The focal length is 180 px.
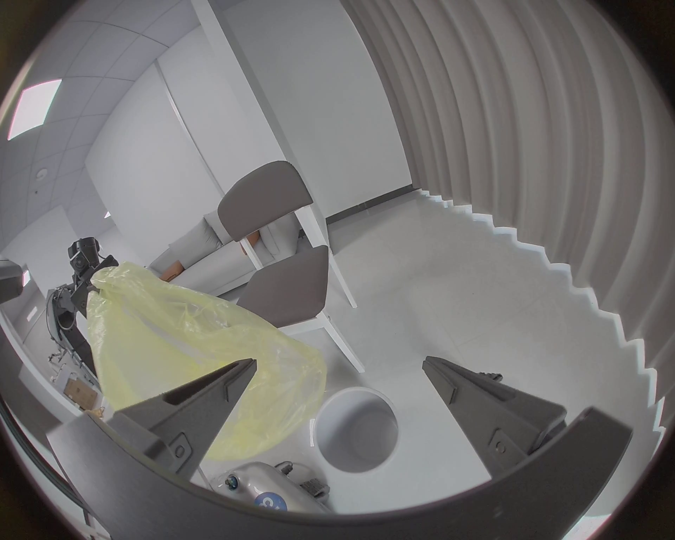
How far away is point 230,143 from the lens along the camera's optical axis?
1517mm

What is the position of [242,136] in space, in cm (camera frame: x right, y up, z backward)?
(-98.7, 139.1, -149.9)

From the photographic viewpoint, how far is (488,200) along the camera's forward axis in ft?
3.32

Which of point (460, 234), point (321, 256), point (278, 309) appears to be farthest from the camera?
point (460, 234)

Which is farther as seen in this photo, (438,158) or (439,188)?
(439,188)

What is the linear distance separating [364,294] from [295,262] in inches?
20.13

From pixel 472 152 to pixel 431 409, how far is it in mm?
1449

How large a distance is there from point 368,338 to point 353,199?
1665 mm

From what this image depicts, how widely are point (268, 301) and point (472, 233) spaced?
1321mm

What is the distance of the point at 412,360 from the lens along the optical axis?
66.5 centimetres

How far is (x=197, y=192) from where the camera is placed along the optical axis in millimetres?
1727

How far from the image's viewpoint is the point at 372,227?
1.68 metres

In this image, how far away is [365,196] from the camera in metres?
2.03

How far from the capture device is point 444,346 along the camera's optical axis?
648 millimetres

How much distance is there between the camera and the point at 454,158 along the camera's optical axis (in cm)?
110.7

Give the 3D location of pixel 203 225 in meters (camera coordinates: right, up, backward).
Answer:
(-1.525, 0.513, -1.751)

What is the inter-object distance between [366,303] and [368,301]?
0.02 metres

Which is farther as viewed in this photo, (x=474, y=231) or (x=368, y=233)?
(x=368, y=233)

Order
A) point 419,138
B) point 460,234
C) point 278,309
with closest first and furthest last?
point 278,309 → point 460,234 → point 419,138

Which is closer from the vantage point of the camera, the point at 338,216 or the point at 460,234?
the point at 460,234

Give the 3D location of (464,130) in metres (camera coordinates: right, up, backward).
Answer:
(0.823, 0.905, -0.837)

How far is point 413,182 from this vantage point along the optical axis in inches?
76.02

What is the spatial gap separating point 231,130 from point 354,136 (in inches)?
51.36
